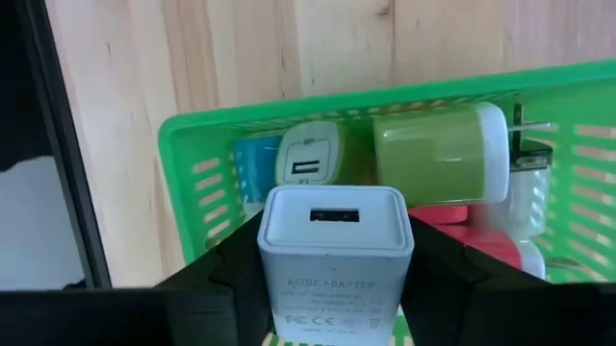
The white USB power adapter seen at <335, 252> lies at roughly 7 centimetres from the camera.
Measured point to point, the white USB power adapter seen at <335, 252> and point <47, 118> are 21 centimetres apart.
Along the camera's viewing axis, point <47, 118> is 19 centimetres out.
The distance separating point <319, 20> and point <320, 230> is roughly 11 centimetres.
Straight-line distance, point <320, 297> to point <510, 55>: 13 centimetres.
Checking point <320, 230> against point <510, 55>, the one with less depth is point <320, 230>.
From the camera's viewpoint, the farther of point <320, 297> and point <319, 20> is point <319, 20>.
